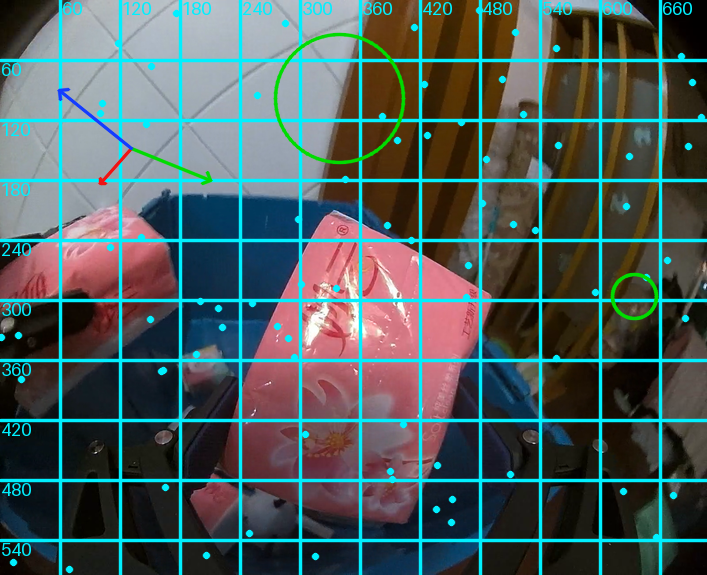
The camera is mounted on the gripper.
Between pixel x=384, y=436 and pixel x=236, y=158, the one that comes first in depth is pixel x=384, y=436.
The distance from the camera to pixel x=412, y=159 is 70.5 centimetres.
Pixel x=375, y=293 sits 10.3 centimetres from the camera.
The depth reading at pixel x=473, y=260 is 92.3 centimetres.
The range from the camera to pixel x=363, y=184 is 76.5 centimetres.
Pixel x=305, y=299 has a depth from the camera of 9.8 centimetres.
